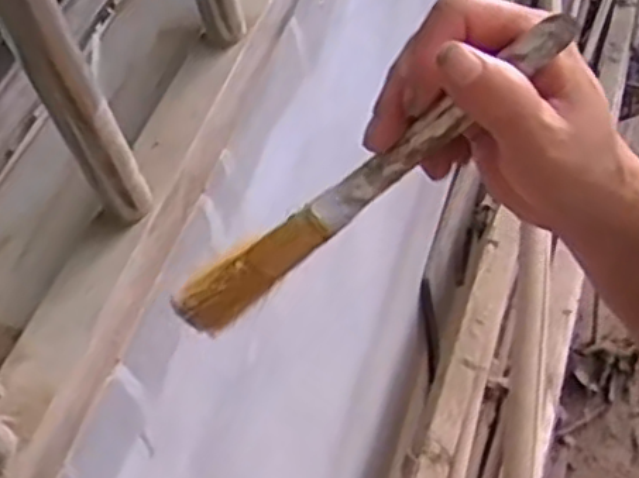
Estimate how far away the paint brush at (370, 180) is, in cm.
31.3
